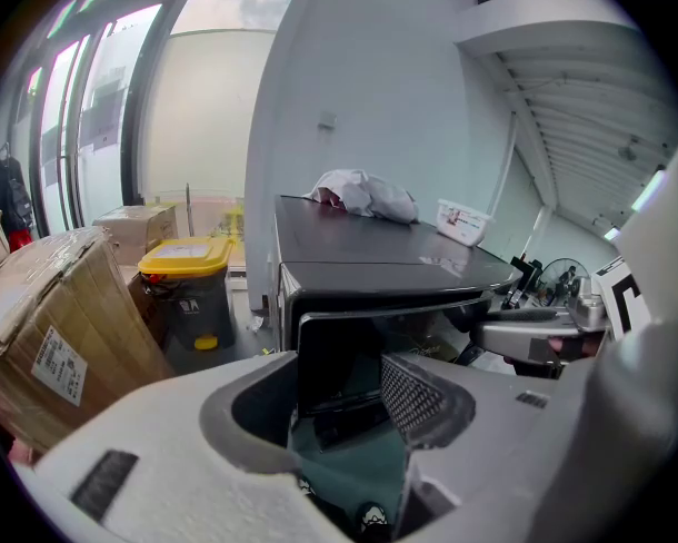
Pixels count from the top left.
The z-distance from the camera to the point at (338, 394) is 120mm.
Seen from the camera, of the point at (265, 327) and the point at (226, 254) the further one is the point at (265, 327).
The distance from the camera to the point at (246, 250) is 887mm.
In this image, the depth of the point at (252, 170) is roughly 702mm.
The range from the camera to the point at (391, 314) is 111mm.
